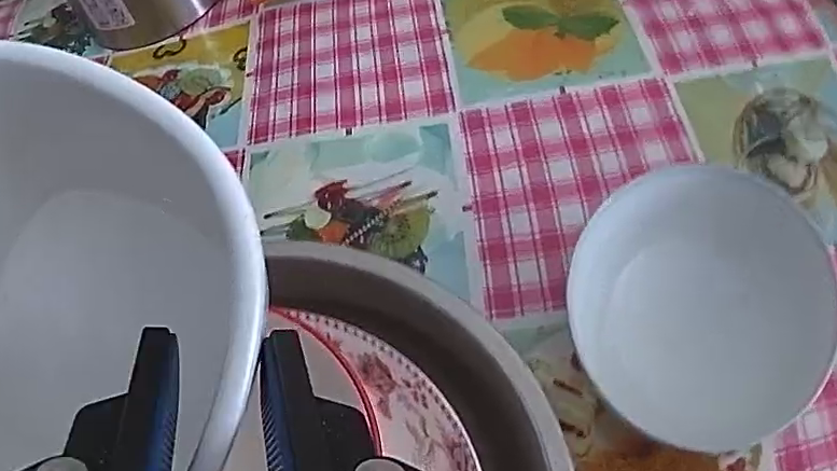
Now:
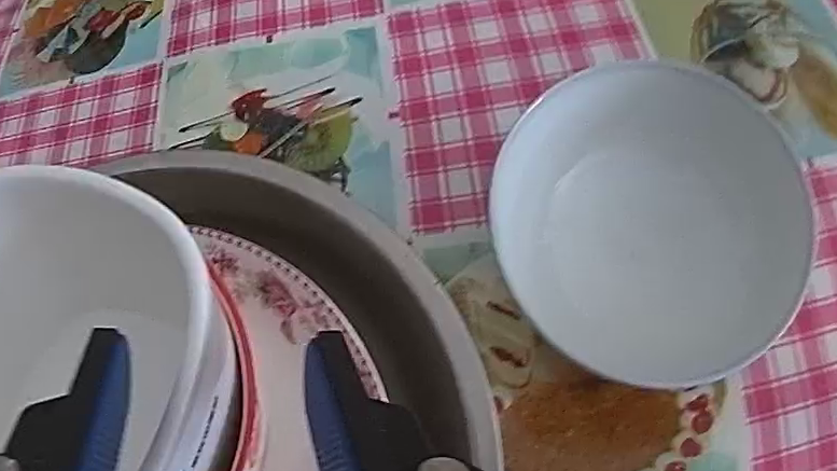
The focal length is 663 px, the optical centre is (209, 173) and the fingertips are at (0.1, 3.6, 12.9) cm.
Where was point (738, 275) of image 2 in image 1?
[772, 351]
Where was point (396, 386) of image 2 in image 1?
[490, 460]
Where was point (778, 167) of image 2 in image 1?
[809, 255]
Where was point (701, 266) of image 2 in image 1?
[742, 344]
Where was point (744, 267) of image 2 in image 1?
[778, 344]
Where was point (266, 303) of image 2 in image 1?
[365, 381]
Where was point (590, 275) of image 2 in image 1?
[647, 353]
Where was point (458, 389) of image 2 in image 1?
[544, 460]
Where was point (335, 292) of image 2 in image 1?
[429, 371]
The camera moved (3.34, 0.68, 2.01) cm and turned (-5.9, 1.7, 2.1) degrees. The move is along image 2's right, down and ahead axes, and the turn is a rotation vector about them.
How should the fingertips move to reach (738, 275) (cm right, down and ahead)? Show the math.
Match in image 1: (772, 351)
Lens distortion: too large to triangulate
Estimated depth ≈ 16.7 cm
Right of the camera ≈ 17.7 cm
Down from the camera ≈ 3.4 cm
Offset = (right, down, depth) - fingertips = (17.7, 3.4, 16.7) - (0.1, 3.6, 12.9) = (17.6, -0.2, 3.8) cm
Is that point where the fingertips would close? no
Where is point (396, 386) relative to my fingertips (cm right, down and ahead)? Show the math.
Match in image 1: (490, 460)
Lens distortion: too large to triangulate
Estimated depth ≈ 17.9 cm
Right of the camera ≈ 5.4 cm
Down from the camera ≈ 6.1 cm
Offset = (right, down, depth) - fingertips = (5.4, 6.1, 17.9) - (0.1, 3.6, 12.9) = (5.3, 2.5, 5.0) cm
Is that point where the fingertips would close? no
